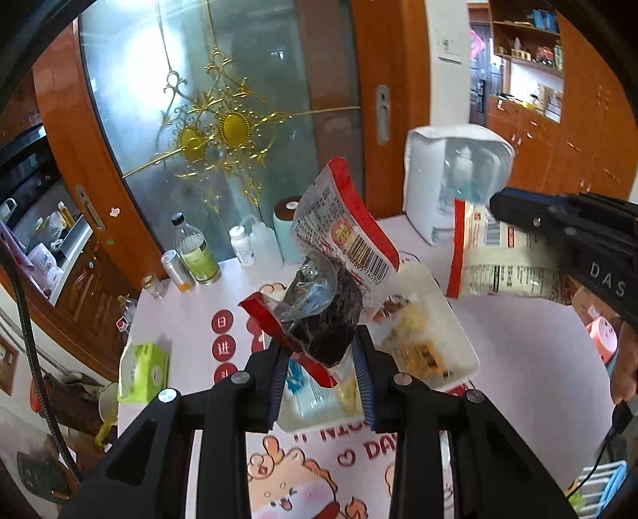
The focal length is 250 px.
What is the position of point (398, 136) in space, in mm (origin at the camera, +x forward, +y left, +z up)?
(536, -208, 343)

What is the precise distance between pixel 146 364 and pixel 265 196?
0.47 meters

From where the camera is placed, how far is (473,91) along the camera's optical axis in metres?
1.74

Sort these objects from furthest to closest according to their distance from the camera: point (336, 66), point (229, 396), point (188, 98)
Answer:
point (336, 66) → point (188, 98) → point (229, 396)

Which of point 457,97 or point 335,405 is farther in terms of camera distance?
point 457,97

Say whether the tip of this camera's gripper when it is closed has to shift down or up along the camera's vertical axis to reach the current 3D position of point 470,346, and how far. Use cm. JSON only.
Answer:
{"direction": "down", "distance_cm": 8.2}

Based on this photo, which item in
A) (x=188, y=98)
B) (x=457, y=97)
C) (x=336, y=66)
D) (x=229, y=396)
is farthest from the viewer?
(x=457, y=97)

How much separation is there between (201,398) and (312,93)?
57.5cm

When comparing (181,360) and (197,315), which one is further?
(197,315)

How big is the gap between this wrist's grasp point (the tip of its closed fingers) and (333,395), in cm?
26.7

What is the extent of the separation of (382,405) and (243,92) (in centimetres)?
55.6

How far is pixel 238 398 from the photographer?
0.07 m

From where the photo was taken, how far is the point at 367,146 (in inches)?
21.60

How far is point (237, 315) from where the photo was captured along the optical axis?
1.683 feet

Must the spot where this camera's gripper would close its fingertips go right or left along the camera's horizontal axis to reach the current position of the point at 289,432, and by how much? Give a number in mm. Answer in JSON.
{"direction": "left", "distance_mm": 39}

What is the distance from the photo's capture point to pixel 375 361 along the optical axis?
8.7cm

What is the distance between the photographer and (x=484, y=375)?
1.138ft

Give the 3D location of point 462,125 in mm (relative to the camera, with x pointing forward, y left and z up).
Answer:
(410, -327, 326)

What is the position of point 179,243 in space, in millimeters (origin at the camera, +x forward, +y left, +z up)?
(498, 317, 63)

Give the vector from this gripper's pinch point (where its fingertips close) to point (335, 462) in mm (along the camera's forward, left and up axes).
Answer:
(165, -28, -262)

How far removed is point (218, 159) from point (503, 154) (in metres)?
0.68

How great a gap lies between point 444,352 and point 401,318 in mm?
104

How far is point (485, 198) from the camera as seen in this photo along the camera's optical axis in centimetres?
49.2

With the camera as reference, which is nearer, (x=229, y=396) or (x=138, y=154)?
(x=229, y=396)

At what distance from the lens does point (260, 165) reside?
1.730 feet

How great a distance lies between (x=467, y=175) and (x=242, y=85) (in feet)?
1.78

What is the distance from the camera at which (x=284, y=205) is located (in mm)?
539
